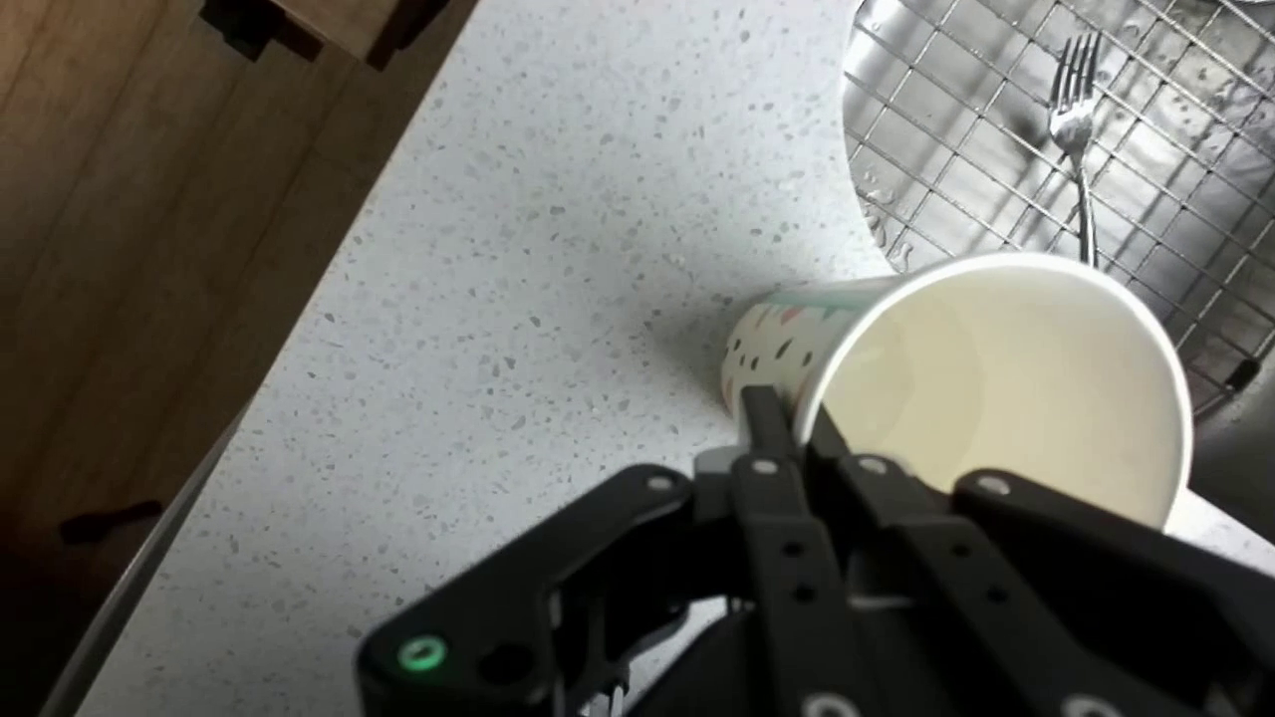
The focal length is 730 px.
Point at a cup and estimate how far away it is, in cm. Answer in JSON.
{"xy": [989, 361], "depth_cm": 21.0}
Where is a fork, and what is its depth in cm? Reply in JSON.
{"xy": [1073, 101], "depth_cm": 45.0}
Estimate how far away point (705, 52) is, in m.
0.239
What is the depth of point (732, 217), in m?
0.248
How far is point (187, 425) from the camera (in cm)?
123.0
